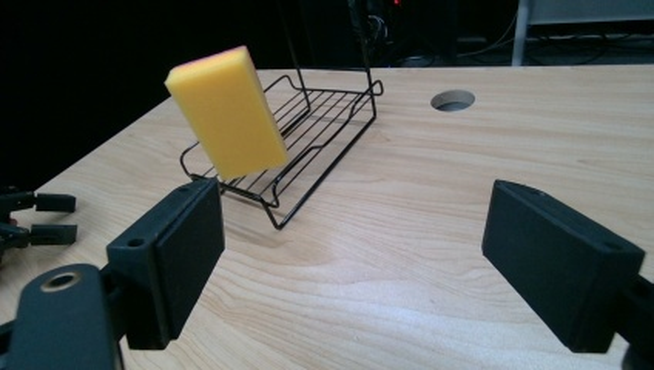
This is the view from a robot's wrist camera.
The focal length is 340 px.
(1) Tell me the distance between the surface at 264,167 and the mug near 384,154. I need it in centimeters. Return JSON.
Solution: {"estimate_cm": null}
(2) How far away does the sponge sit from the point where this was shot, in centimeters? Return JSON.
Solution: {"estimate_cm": 28.8}
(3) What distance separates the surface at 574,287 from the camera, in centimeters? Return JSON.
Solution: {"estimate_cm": 6.7}
